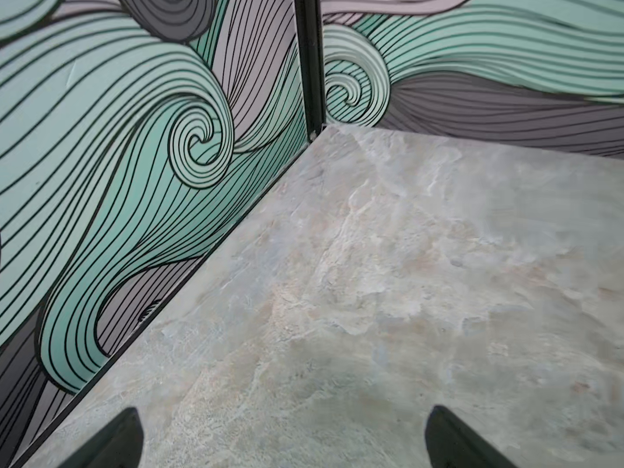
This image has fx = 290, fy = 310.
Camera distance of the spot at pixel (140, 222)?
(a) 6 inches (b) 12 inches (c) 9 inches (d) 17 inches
(b) 12 inches
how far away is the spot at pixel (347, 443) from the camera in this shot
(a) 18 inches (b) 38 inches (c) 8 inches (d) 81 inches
(c) 8 inches
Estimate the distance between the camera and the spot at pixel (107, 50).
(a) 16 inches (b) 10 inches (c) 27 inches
(b) 10 inches
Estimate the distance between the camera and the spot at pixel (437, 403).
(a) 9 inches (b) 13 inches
(a) 9 inches
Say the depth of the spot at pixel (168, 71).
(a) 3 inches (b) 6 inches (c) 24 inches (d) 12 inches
(d) 12 inches
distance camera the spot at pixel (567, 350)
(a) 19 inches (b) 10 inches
(b) 10 inches
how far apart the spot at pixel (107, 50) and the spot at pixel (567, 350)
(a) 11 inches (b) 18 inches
(b) 18 inches
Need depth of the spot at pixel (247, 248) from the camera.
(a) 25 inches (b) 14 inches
(b) 14 inches
